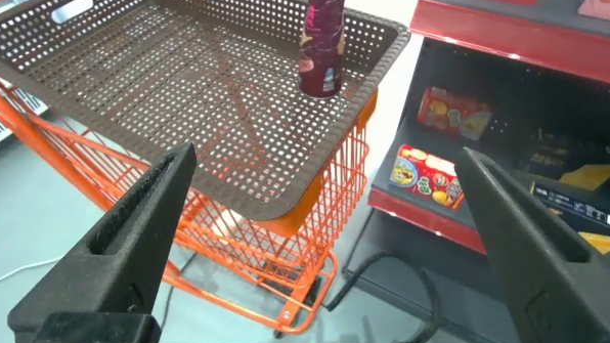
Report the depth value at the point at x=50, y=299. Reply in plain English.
The camera is 7 cm from the point at x=50, y=299.

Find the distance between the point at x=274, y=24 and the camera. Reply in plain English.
Maybe 54 cm.

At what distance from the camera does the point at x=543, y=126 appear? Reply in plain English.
Depth: 67 cm.

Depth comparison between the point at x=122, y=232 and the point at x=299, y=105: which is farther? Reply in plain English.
The point at x=299, y=105.

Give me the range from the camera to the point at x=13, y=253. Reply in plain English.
Estimated at 109 cm.

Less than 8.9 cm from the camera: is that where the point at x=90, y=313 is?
yes

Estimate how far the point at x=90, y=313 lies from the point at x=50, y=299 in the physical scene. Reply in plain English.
Somewhere around 1 cm.

